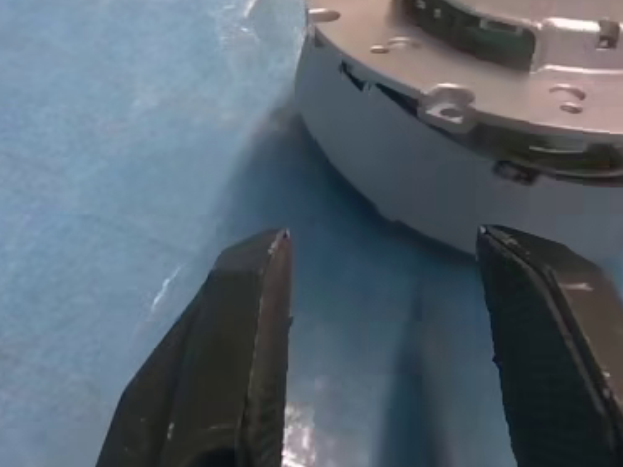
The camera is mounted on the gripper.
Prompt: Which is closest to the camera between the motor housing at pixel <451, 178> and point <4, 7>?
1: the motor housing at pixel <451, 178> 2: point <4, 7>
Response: 1

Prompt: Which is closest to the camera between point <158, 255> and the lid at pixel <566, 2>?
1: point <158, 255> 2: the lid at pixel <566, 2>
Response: 2

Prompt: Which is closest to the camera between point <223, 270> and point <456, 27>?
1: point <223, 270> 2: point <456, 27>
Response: 1

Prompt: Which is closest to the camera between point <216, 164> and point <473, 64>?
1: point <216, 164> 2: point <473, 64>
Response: 2

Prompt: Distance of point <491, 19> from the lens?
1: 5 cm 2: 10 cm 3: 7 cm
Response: 2

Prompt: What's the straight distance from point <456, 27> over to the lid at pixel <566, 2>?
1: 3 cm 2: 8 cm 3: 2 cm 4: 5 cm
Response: 3

